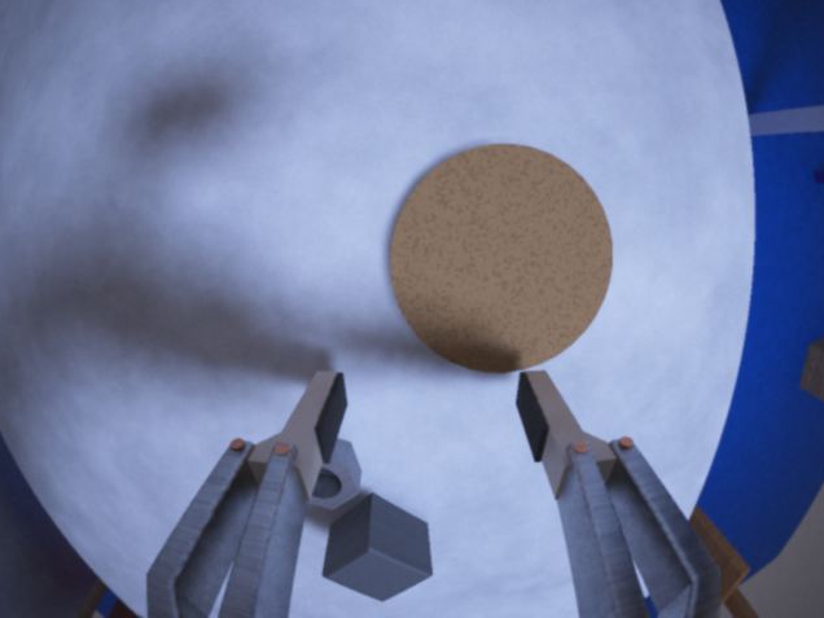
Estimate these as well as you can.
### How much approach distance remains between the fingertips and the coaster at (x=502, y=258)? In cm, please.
1.6 cm

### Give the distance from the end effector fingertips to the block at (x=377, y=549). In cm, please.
7.9 cm

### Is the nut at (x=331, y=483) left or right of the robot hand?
left

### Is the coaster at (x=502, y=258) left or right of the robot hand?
right

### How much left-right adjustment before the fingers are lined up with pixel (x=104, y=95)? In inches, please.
left 6.3 in

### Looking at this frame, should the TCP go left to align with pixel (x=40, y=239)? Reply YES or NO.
YES

